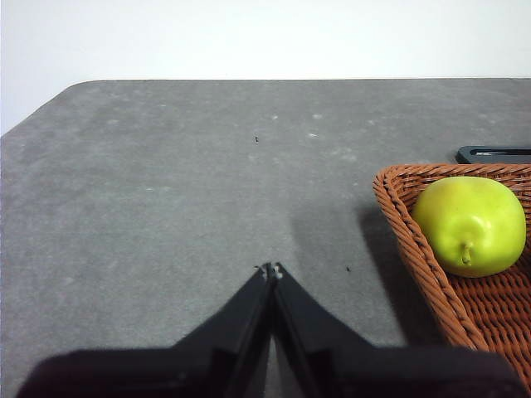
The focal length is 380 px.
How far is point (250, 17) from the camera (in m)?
0.68
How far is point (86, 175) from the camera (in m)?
0.42
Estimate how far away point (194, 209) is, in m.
0.37
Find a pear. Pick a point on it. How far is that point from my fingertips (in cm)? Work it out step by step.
Where the fingertips would meet: pixel (271, 275), depth ≈ 13.3 cm
Pear: pixel (470, 225), depth ≈ 23.6 cm
Ahead = object depth − fingertip depth = 23.6 − 13.3 = 10.3 cm
Right of the fingertips ≈ 12.4 cm
Down from the fingertips ≈ -1.1 cm
Distance = √(ahead² + right² + down²) = √(10.3² + 12.4² + (-1.1)²) = 16.2 cm
